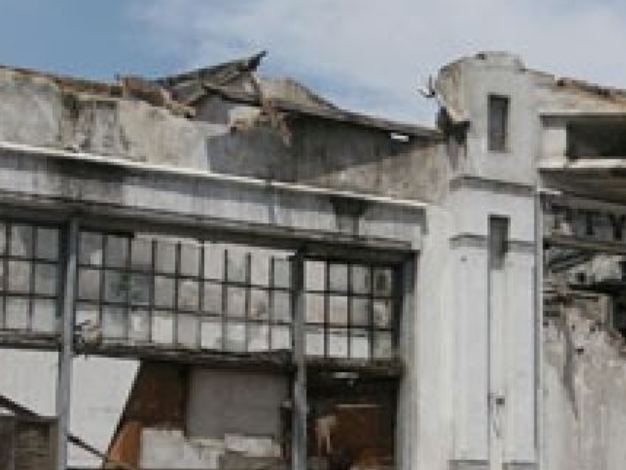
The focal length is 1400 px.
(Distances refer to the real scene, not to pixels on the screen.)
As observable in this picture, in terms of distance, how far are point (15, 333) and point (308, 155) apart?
347cm

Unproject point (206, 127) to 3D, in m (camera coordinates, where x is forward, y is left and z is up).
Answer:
(13.95, 1.03, 1.04)

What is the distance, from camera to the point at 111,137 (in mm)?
13535

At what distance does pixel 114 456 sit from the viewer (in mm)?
13493

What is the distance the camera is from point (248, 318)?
14.2m

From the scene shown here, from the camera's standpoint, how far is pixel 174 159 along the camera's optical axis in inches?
542

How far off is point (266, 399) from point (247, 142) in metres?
2.59

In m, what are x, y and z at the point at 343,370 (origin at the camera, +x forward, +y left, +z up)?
(14.52, -0.32, -1.40)

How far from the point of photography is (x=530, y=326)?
48.6ft

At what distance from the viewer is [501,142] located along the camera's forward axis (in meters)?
15.2

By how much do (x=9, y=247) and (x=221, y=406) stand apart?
2583mm

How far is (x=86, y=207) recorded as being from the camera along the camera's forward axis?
1323 centimetres

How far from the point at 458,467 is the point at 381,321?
6.08 feet

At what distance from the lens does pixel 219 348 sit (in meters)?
14.0

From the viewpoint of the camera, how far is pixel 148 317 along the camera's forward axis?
540 inches

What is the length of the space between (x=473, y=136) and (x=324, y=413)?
3344mm

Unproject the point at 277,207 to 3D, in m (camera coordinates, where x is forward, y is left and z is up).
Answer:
(14.14, 0.34, 0.26)

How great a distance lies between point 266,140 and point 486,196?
2458mm
